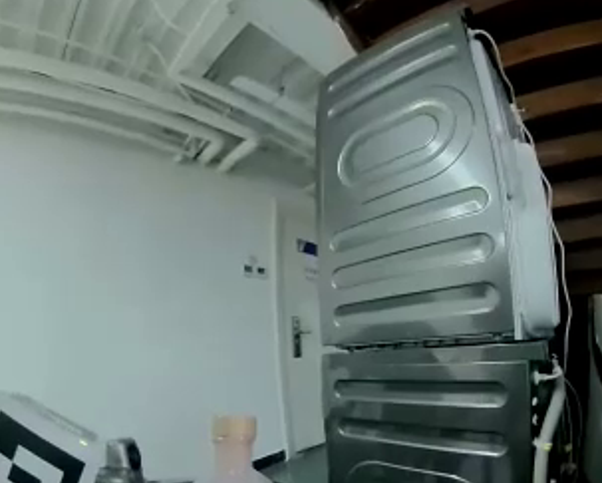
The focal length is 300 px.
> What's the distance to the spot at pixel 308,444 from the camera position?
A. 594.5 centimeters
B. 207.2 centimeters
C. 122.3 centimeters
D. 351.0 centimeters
B. 207.2 centimeters
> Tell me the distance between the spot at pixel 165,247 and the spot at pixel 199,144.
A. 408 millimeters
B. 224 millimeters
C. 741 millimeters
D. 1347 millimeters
C. 741 millimeters
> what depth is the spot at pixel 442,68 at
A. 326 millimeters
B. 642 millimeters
B. 642 millimeters
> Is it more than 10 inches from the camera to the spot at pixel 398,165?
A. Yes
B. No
A. Yes
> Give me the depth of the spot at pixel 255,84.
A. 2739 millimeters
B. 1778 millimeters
B. 1778 millimeters
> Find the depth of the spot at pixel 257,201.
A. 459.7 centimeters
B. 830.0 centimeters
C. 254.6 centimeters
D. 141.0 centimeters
C. 254.6 centimeters
